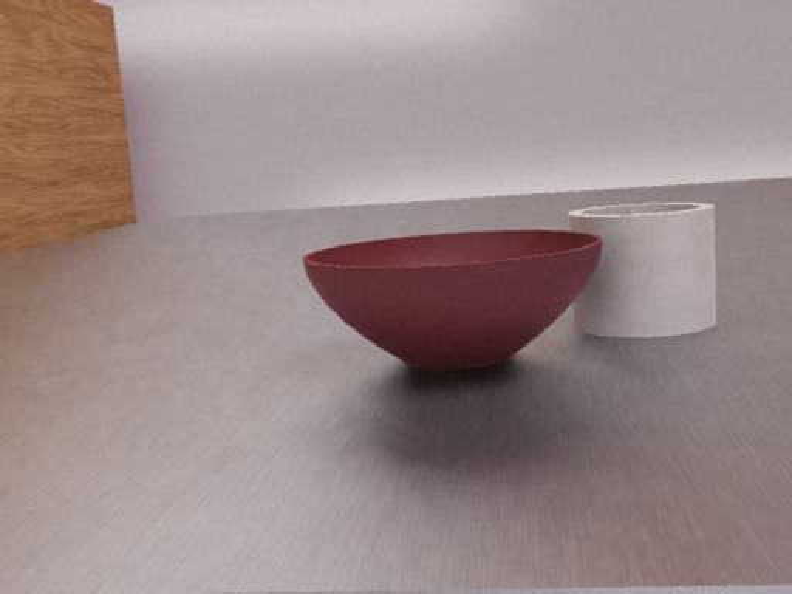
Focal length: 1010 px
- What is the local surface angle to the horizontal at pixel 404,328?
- 47 degrees
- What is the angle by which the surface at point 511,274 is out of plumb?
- 14 degrees
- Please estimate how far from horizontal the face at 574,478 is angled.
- 0 degrees
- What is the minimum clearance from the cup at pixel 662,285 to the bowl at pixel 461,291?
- 0.6 cm
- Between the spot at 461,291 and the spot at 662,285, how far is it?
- 10.2 cm
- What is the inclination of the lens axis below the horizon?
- 9 degrees
